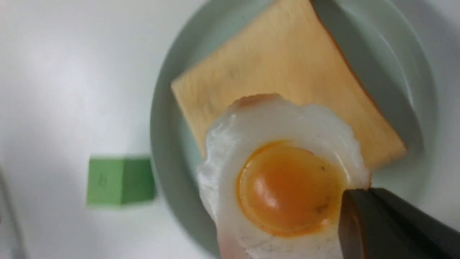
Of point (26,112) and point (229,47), point (26,112) is lower.
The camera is 22 centimetres above the work surface.
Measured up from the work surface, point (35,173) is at 0 centimetres.
